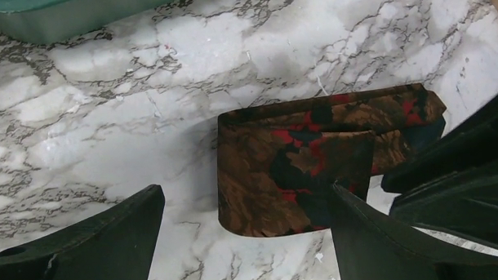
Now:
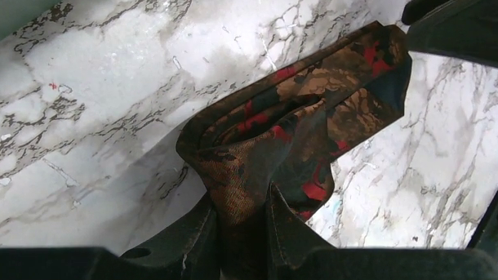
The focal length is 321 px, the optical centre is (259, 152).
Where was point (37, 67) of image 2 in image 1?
[161, 32]
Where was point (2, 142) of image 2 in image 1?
[126, 72]
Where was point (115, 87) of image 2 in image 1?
[204, 59]
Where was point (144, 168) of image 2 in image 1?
[207, 122]
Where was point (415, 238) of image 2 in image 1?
hidden
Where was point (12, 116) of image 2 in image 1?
[137, 58]
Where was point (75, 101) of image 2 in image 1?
[176, 60]
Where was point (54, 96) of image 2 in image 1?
[165, 53]
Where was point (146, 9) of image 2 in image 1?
[238, 14]
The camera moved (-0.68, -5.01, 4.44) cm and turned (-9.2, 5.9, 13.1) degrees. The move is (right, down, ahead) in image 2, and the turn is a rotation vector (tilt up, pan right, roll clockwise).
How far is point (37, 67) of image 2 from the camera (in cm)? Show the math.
Same point in image 1: (161, 32)
Lens distortion: small
Without the rotation = (161, 32) rotated by (9.2, -5.9, -13.1) degrees = (80, -4)
Shift in y = -4 - 67 = -71 px
Pixels from centre = -4 - 152 = -156 px
Depth = (focal length × move down - pixels from centre × move ahead) / shift = (321 × (-5.01) - (-156) × 4.44) / (-71) = (-1608.21 - (-692.64)) / (-71) = -915.57 / (-71) = 12.9 cm
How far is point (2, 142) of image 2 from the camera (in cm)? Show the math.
Same point in image 1: (126, 72)
Lens distortion: small
Without the rotation = (126, 72) rotated by (9.2, -5.9, -13.1) degrees = (55, 49)
Shift in y = 49 - 142 = -93 px
Pixels from centre = 49 - 152 = -103 px
Depth = (focal length × move down - pixels from centre × move ahead) / shift = (321 × (-5.01) - (-103) × 4.44) / (-93) = (-1608.21 - (-457.32)) / (-93) = -1150.89 / (-93) = 12.4 cm
